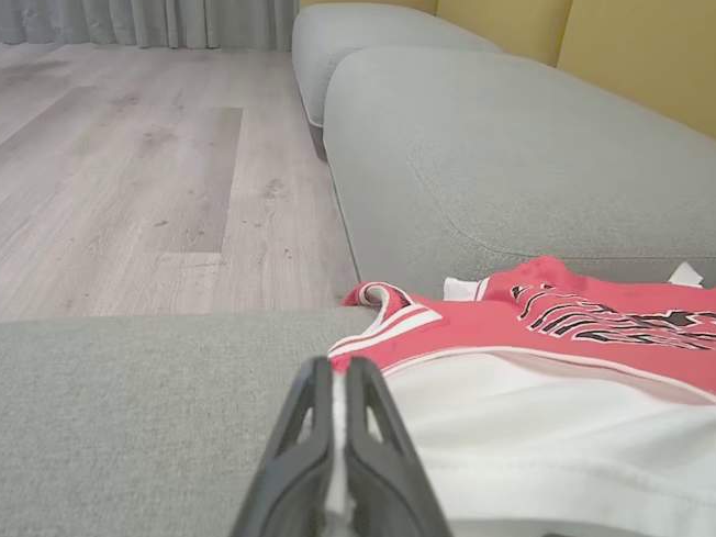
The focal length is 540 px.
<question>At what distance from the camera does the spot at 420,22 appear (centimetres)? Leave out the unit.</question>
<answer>193.0</answer>
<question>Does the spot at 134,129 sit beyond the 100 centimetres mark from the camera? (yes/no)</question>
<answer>Yes</answer>
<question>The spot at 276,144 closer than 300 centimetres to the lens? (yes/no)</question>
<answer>Yes</answer>
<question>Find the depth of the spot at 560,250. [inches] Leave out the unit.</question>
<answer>20.9</answer>
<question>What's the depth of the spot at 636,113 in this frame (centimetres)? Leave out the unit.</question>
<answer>94.8</answer>
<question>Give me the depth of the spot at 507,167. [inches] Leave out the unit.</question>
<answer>25.5</answer>
